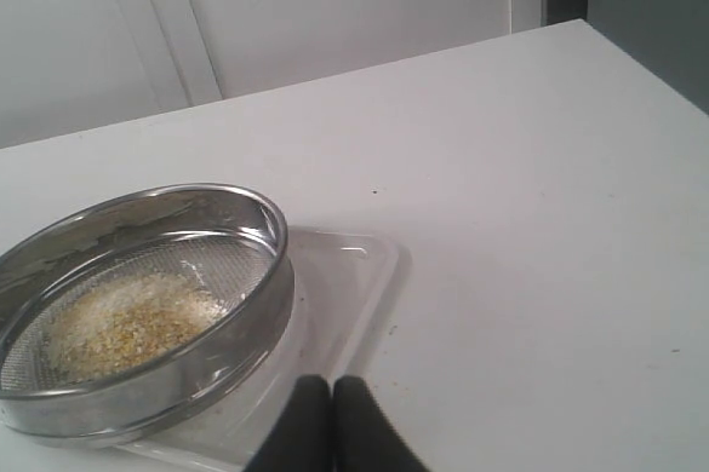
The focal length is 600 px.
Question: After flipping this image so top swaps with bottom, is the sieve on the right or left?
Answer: left

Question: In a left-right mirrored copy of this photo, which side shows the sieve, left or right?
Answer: right

